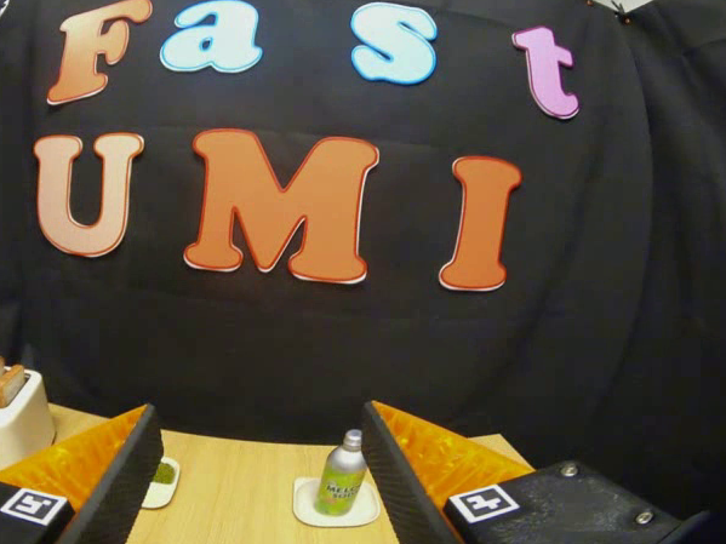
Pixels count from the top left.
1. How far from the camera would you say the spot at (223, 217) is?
729 millimetres.
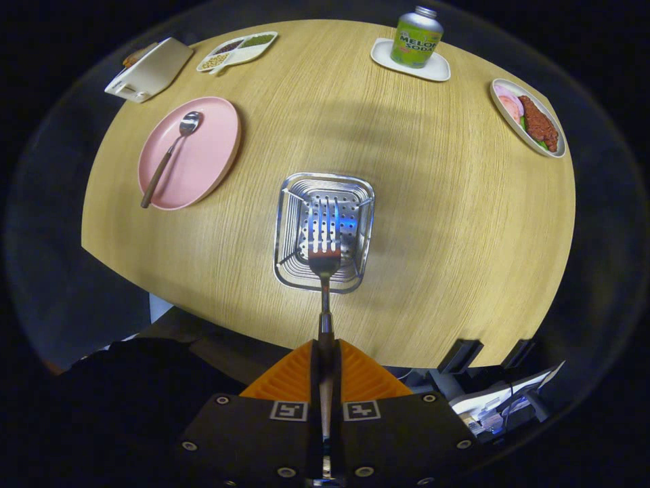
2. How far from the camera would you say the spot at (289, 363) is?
103 millimetres.
